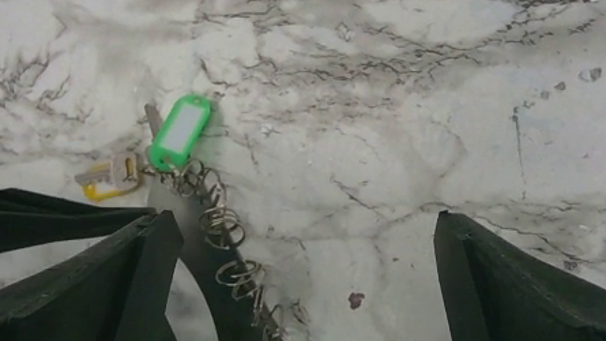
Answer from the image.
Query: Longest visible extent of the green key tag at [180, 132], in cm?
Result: about 4.8 cm
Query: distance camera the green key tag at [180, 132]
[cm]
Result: about 30.2 cm
